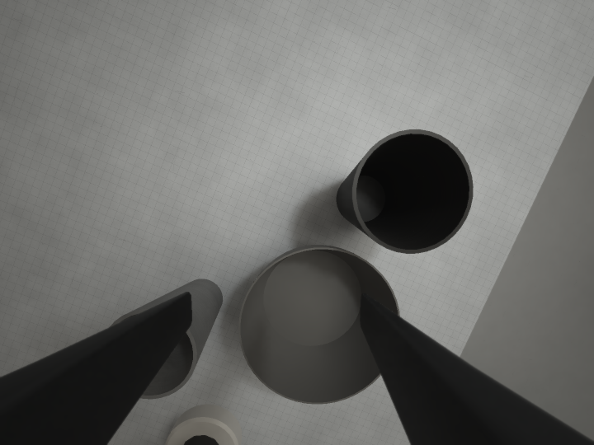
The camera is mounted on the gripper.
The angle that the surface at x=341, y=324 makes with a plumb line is 90 deg.
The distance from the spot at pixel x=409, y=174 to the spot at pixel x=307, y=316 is 198 mm.
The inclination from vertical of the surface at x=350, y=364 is 11 deg.
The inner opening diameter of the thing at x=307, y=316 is 149 mm.
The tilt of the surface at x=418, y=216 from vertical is 7 deg.
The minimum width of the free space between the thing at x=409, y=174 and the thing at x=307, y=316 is 21 mm.
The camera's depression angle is 86 deg.
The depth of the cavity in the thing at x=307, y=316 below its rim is 64 mm.
